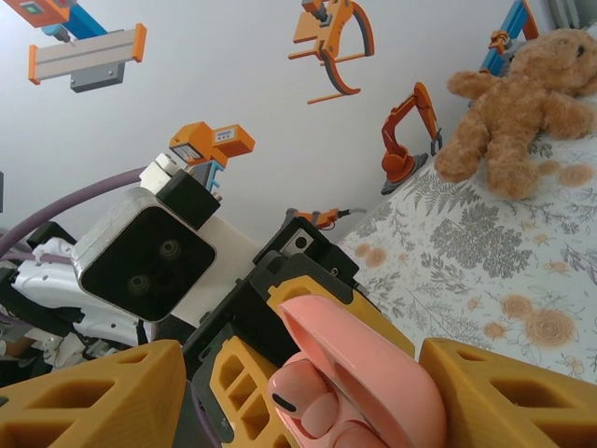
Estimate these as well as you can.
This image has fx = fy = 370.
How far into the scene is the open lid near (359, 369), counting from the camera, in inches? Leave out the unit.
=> 3
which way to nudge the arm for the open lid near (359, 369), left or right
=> right
